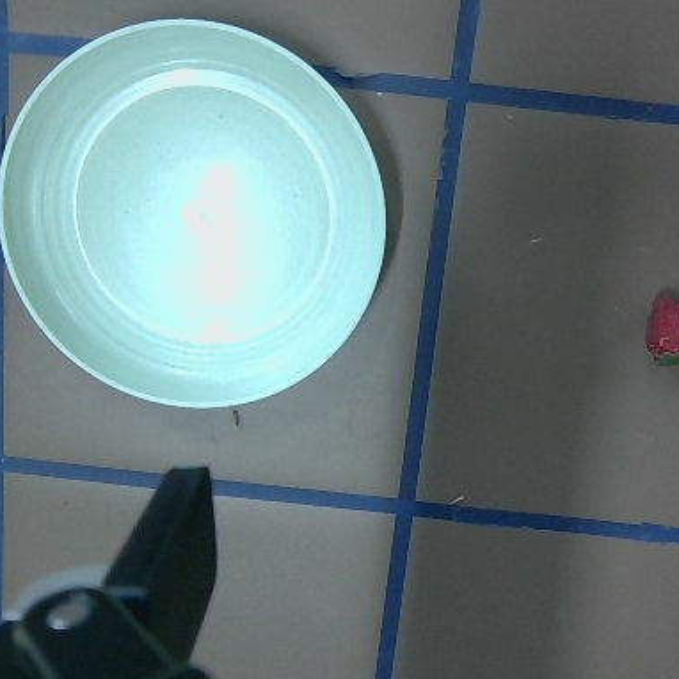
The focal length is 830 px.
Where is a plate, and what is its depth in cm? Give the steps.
Location: (192, 191)
Edge pixels: (191, 20), (191, 406)
Size in pixels = 406 - 20 = 386 px
True size ≈ 19.8 cm
Distance = focal length × true size / size in pixels = 830 × 19.8 / 386 = 42.6 cm
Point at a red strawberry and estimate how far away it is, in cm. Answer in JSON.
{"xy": [678, 336], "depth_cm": 42.8}
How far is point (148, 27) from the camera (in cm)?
40.2
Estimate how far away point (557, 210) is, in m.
0.44
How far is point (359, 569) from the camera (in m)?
0.49
